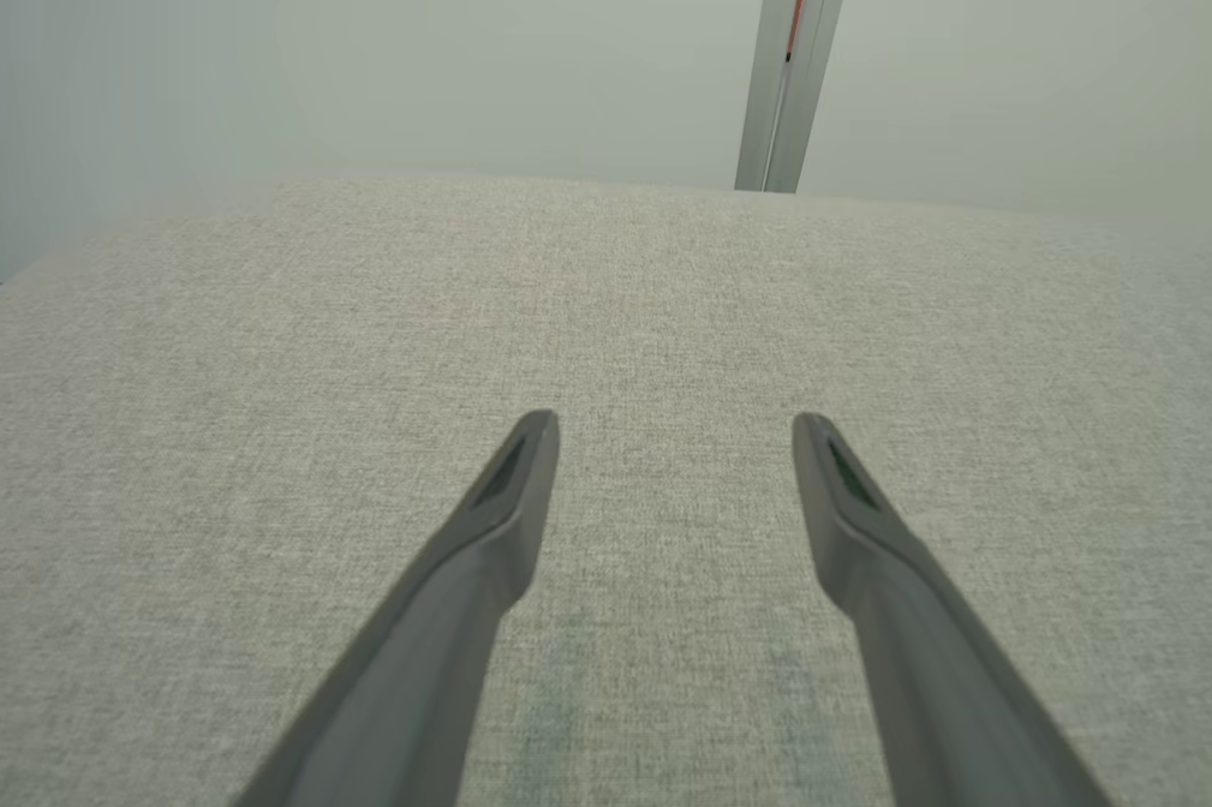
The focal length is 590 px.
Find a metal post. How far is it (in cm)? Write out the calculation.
Pixel: (786, 88)
Edges: (750, 81), (819, 92)
Size in pixels = √((819 - 750)² + (92 - 81)²) = 70 px
Physical size ≈ 7.2 cm
Depth = focal length · physical size / size in pixels = 590 · 7.2 / 70 = 60.7 cm
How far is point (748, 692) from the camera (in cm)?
12.9
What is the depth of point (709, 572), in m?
0.149
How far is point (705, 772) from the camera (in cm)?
11.8
